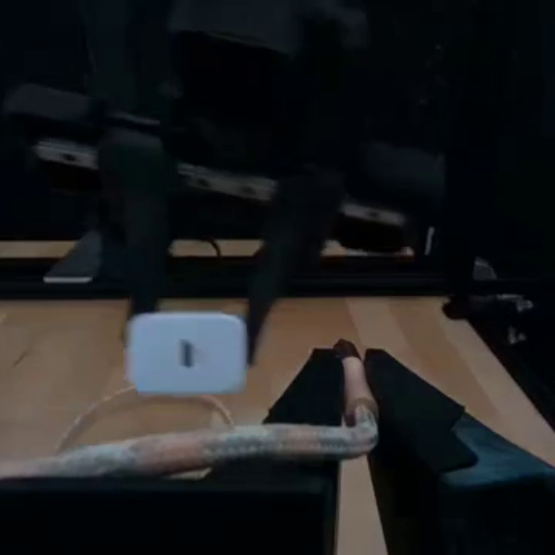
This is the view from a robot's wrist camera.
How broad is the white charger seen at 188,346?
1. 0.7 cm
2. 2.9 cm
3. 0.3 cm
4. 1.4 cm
2.
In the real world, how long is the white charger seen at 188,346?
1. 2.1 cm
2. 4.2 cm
2.
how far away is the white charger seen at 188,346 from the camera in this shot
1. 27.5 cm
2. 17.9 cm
2.
